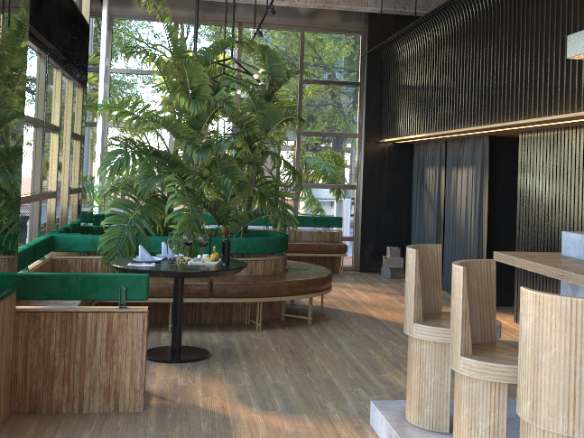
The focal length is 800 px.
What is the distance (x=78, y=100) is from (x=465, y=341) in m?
5.38

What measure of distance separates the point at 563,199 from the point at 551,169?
0.38m

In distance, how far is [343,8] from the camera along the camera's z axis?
1169cm

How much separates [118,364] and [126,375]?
84 millimetres

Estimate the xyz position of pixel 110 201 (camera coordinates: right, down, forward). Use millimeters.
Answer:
(-1734, -173, 7816)

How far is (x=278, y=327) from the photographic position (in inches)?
313

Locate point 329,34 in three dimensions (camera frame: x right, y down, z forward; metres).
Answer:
(0.58, -2.90, 12.41)

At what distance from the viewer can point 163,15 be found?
28.6 ft

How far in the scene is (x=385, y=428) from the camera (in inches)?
181

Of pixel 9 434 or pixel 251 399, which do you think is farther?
pixel 251 399

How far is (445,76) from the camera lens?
9.35m

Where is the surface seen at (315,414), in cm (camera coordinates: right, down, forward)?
(16, 122, 518)

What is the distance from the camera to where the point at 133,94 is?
12093mm

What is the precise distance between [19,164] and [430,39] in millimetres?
6338

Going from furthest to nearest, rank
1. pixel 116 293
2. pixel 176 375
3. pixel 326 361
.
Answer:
pixel 326 361 > pixel 176 375 > pixel 116 293

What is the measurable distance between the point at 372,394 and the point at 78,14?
4.68 meters

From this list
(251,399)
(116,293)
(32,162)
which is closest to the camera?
(116,293)

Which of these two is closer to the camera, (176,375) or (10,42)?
(10,42)

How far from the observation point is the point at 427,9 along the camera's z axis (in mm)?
11693

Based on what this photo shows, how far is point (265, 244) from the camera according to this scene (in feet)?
26.9

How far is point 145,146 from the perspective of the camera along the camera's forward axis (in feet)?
27.8

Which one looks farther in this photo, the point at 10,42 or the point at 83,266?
the point at 83,266

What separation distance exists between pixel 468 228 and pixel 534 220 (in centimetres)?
180
